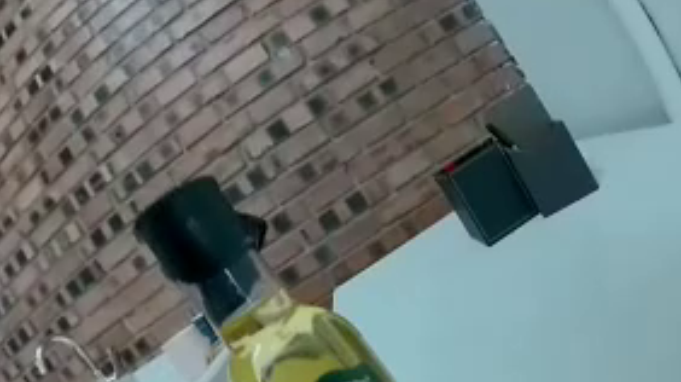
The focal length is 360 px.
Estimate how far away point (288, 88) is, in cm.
78.9
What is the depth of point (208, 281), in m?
0.112
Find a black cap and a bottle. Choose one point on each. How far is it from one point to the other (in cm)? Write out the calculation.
Black cap: pixel (191, 228), depth ≈ 10.8 cm
Bottle: pixel (293, 354), depth ≈ 11.4 cm
Gap in the image plane ≈ 5.2 cm
Depth gap = 11.4 - 10.8 = 0.6 cm
Distance = sqrt(gap in the image plane^2 + depth gap^2) = sqrt(5.2^2 + 0.6^2) = 5.2 cm
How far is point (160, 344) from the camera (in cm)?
85.8
